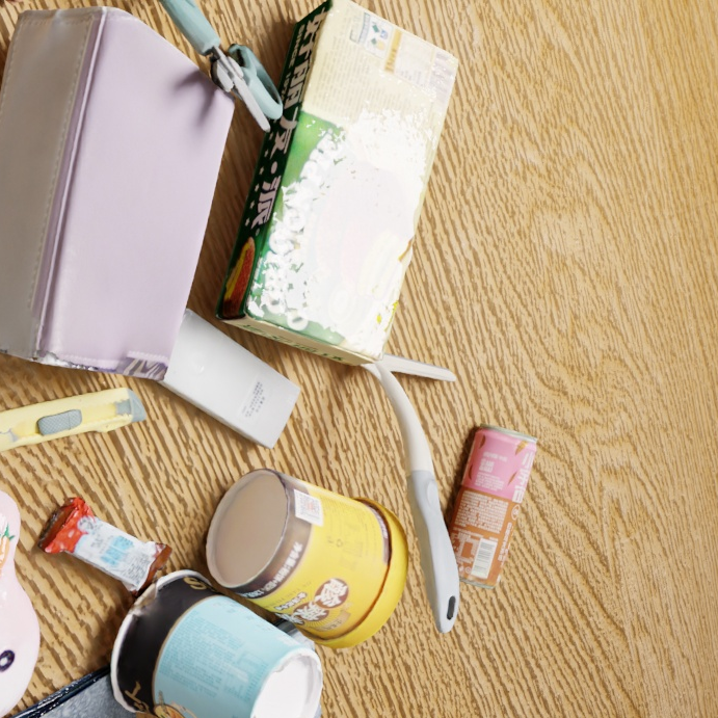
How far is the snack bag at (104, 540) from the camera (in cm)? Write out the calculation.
Opposite edges: (50, 518), (155, 576)
True span ≈ 8.3 cm
Span in the image = √((155 - 50)² + (576 - 518)²) = 120 px
Focal length ≈ 950 px
Distance from the camera = focal length · true span / span in the image = 950 · 8.3 / 120 = 65.7 cm
